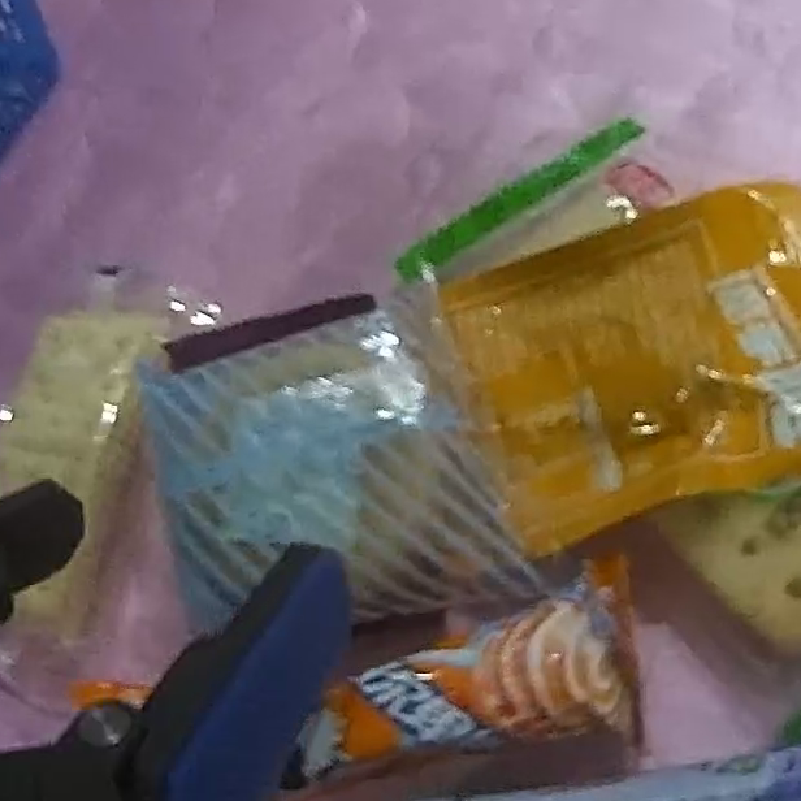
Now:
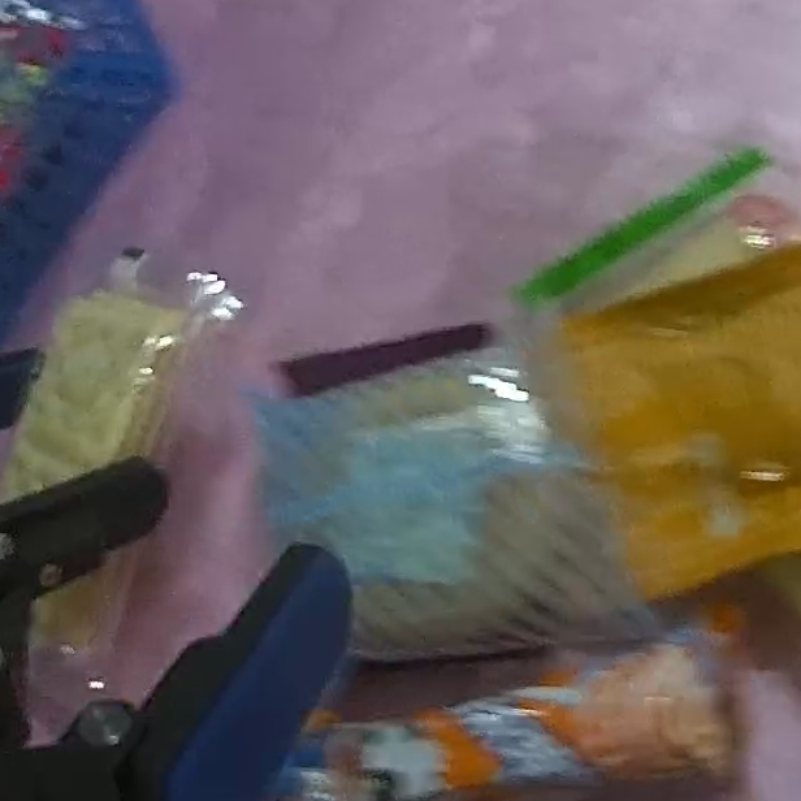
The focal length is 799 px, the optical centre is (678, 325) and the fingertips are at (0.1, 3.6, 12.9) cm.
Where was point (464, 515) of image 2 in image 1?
[350, 477]
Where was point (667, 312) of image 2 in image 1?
[545, 275]
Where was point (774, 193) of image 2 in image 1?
[648, 162]
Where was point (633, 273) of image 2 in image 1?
[510, 241]
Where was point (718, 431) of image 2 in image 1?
[597, 387]
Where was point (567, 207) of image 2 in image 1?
[445, 179]
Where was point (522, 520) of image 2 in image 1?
[406, 481]
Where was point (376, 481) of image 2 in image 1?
[263, 447]
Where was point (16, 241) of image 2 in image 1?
out of view
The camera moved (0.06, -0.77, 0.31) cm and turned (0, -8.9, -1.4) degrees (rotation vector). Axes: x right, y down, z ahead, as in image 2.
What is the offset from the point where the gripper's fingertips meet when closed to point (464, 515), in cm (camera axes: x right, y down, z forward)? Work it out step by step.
Match in image 1: (350, 477)
Lens distortion: large, but it has little effect on this depth
Without the rotation = (350, 477) rotated by (0, 8.9, 1.4) degrees = (484, 463)
Disparity in y = 463 - 515 = -52 px
Pixels from centre = 463 - 325 = 138 px
Depth = (focal length * move down - pixels from centre * move ahead) / disparity = (799 * (-0.77) - 138 * 0.31) / (-52) = (-615.23 - 42.78) / (-52) = -658.01 / (-52) = 12.7 cm
Right of the camera ~ -3.6 cm
Down from the camera ~ 3.2 cm
From the fingertips = (right, down, depth) - fingertips = (-3.6, 3.2, 12.7) - (0.1, 3.6, 12.9) = (-3.7, -0.4, -0.2) cm
Is that point where the fingertips would close? maybe
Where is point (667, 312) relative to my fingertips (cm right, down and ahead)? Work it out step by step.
Match in image 1: (545, 275)
Lens distortion: small
Without the rotation = (545, 275) rotated by (0, 8.9, 1.4) degrees = (672, 274)
Disparity in y = 274 - 312 = -38 px
Pixels from centre = 274 - 325 = -51 px
Depth = (focal length * move down - pixels from centre * move ahead) / disparity = (799 * (-0.77) - (-51) * 0.31) / (-38) = (-615.23 - (-15.81)) / (-38) = -599.42 / (-38) = 15.8 cm
Right of the camera = (x - centre x) * depth / focal length = (667 - 678) * 15.8 / 799 = -0.2 cm
Down from the camera = (y - centre y) * depth / focal length = (312 - 325) * 15.8 / 799 = -0.3 cm
From the fingertips = (right, down, depth) - fingertips = (-0.2, -0.3, 15.8) - (0.1, 3.6, 12.9) = (-0.3, -3.9, 2.9) cm
Is that point where the fingertips would close? no
